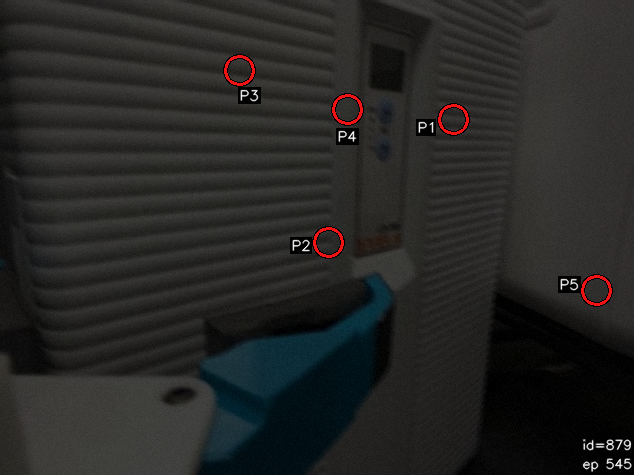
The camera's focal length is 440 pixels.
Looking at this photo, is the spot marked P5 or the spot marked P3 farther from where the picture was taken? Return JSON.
{"estimate": "spot marked P5"}

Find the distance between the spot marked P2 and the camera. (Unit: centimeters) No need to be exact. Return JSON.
{"estimate_cm": 22}

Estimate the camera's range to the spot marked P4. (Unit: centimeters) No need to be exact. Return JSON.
{"estimate_cm": 21}

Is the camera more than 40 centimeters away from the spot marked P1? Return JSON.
{"estimate": false}

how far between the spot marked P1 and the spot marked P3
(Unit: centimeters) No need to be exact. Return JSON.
{"estimate_cm": 15}

